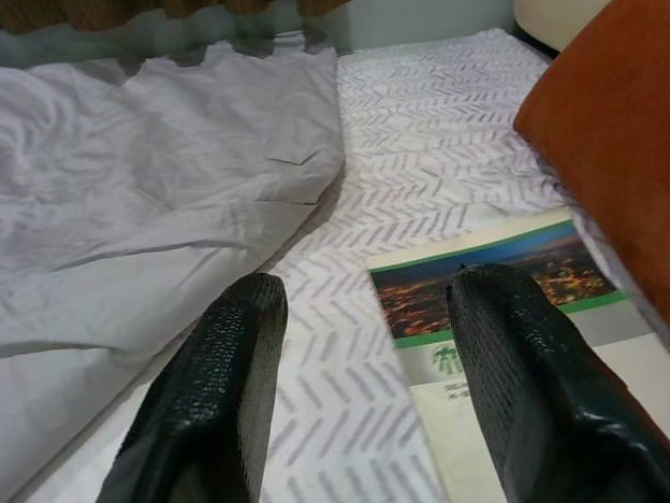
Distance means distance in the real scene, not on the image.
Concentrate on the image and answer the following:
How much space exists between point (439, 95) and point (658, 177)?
43.6cm

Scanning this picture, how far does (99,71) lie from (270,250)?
715mm

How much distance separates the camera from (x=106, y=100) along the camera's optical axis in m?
0.782

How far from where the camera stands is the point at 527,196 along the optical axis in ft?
1.583

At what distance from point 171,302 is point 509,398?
12.84 inches

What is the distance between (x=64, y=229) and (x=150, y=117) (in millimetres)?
291

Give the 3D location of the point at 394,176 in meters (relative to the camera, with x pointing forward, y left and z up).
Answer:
(0.546, -0.076, 0.094)

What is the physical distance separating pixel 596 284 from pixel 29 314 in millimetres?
474

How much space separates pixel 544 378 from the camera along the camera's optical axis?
6.2 cm

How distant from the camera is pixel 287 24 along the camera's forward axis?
907 millimetres

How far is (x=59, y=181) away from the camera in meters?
0.595

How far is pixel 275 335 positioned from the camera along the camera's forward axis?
0.092 metres

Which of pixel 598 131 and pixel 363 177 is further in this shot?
pixel 363 177

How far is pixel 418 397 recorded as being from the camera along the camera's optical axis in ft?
1.027

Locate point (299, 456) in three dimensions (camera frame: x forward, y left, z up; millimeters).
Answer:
(291, 24, -139)

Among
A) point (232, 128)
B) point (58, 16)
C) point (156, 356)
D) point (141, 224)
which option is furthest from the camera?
point (58, 16)

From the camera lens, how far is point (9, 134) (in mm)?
714

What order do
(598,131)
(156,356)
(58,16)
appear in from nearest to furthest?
(156,356), (598,131), (58,16)

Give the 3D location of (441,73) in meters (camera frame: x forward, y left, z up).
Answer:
(0.785, -0.197, 0.327)

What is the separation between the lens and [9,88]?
0.846 metres

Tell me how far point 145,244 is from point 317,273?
0.531 feet

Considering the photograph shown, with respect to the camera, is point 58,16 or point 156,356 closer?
point 156,356

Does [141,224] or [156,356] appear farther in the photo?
[141,224]
